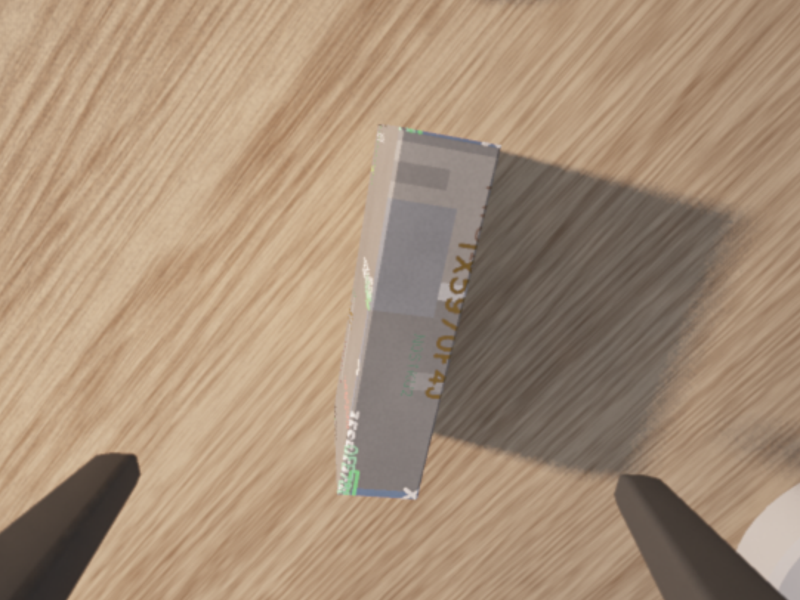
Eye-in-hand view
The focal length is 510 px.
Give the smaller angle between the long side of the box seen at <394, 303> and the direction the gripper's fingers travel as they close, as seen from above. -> 82 degrees
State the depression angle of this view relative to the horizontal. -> 69 degrees
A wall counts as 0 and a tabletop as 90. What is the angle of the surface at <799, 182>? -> 90 degrees
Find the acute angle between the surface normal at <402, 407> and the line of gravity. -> 0 degrees
